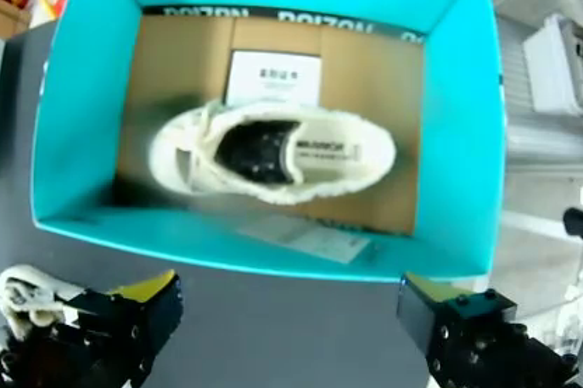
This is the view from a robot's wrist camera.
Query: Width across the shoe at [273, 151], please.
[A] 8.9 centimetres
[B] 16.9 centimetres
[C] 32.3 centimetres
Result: A
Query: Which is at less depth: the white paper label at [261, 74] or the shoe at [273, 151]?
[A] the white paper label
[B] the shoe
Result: B
